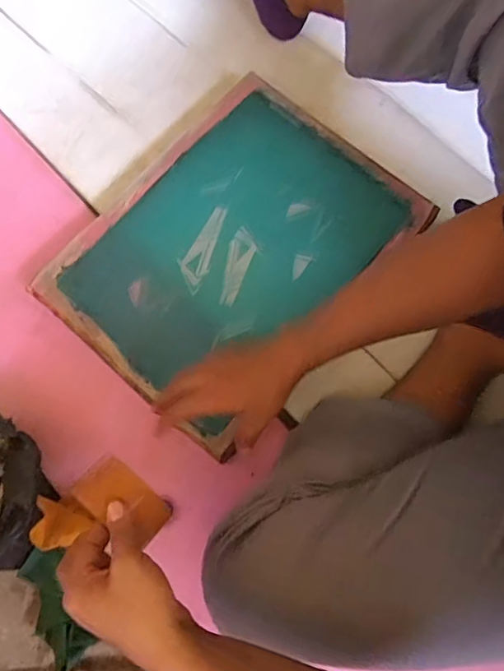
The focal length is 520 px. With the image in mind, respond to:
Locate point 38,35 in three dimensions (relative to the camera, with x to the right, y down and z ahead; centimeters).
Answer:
(-34.0, -47.8, 83.3)

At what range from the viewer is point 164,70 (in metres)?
0.822

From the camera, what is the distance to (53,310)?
0.693 meters

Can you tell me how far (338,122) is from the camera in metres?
0.741

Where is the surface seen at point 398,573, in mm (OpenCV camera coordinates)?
(138, 225, 493)

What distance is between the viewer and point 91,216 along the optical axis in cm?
75.5

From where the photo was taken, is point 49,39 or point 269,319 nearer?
point 269,319

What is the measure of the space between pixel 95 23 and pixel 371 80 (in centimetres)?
45.3

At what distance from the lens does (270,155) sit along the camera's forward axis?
72.8 centimetres

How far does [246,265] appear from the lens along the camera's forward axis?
2.276ft

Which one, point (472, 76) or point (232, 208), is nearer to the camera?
point (472, 76)

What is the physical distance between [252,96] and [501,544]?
25.16 inches

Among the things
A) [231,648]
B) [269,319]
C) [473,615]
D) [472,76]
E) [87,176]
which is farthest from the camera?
[87,176]

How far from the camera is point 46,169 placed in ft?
2.545

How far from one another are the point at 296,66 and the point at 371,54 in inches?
5.55

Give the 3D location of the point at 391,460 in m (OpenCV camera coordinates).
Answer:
(0.150, 0.134, 0.562)

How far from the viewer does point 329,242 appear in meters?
0.683

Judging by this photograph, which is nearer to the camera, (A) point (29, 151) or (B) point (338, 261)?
(B) point (338, 261)

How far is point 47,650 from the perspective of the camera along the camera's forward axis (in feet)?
2.069

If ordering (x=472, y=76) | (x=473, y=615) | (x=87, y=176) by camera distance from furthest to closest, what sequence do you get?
(x=87, y=176), (x=472, y=76), (x=473, y=615)

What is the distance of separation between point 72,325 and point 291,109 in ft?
1.411

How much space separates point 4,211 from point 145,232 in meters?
0.221

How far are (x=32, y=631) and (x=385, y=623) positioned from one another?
1.388 ft
